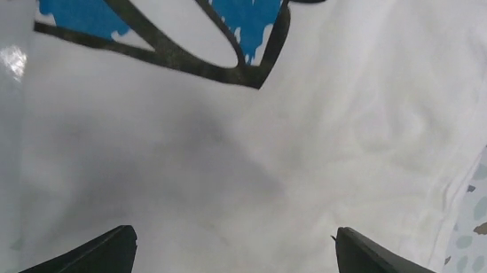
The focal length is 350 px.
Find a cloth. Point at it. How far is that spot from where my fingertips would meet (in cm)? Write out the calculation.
Where the fingertips would meet: pixel (234, 235), depth ≈ 14.8 cm
Cloth: pixel (223, 109), depth ≈ 17.5 cm
Forward = object depth - fingertip depth = 17.5 - 14.8 = 2.7 cm
Right of the fingertips ≈ -0.7 cm
Down from the fingertips ≈ -5.9 cm
Total distance = √(forward² + right² + down²) = √(2.7² + (-0.7)² + (-5.9)²) = 6.5 cm
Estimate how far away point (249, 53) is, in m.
0.169
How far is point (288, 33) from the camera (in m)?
0.171
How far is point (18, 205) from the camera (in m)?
0.163
